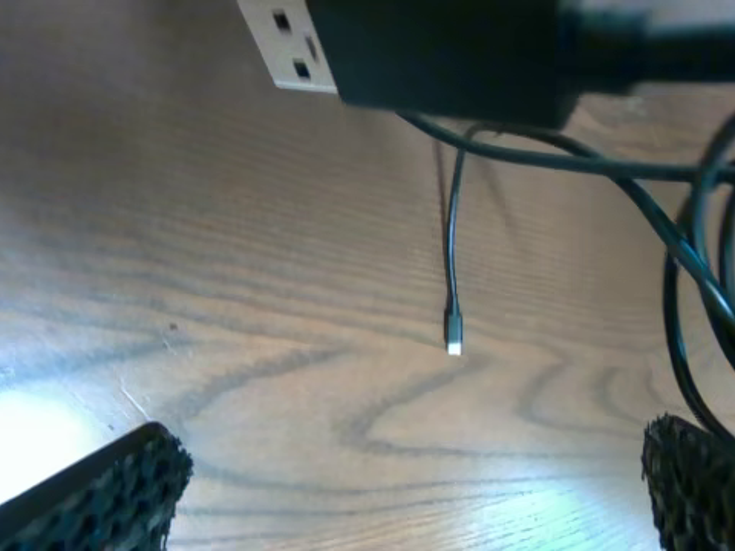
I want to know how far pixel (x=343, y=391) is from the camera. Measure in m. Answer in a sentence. The depth of pixel (x=343, y=391) is 0.272 m.
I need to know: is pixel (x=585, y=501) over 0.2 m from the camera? Yes
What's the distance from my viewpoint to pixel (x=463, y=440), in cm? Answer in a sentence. Seen from the camera, pixel (x=463, y=440) lies at a depth of 32.0 cm.
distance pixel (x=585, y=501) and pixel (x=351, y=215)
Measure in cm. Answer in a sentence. Pixel (x=585, y=501) and pixel (x=351, y=215) sit about 31.7 cm from each other.
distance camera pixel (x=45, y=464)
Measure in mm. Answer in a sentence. From the viewpoint of this photo, pixel (x=45, y=464) is 203 mm away.
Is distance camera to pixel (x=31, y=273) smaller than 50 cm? Yes
